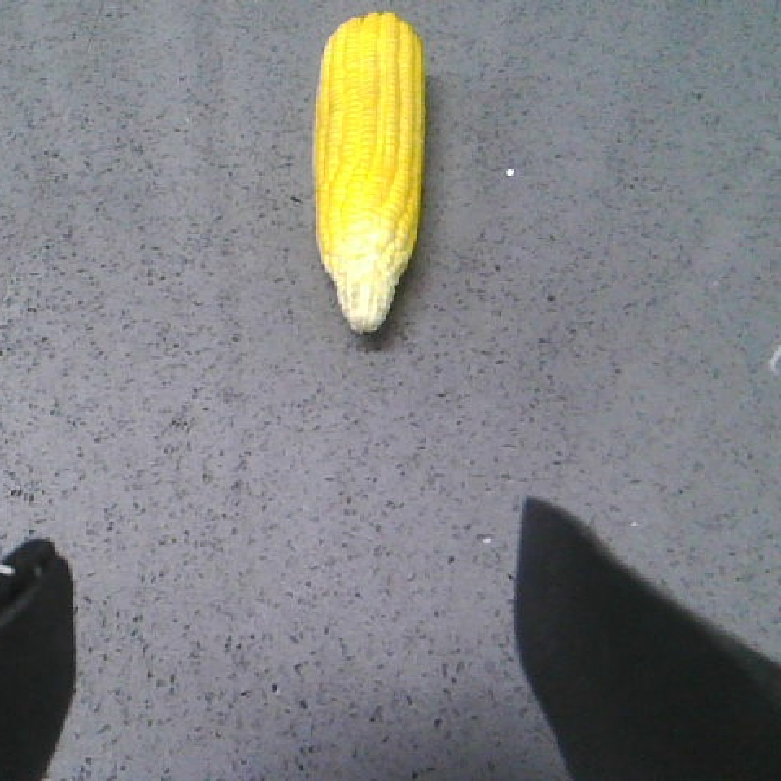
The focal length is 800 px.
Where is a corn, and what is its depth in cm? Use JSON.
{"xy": [371, 82], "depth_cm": 36.2}
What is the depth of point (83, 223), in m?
0.372
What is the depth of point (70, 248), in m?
0.364
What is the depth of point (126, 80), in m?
0.433
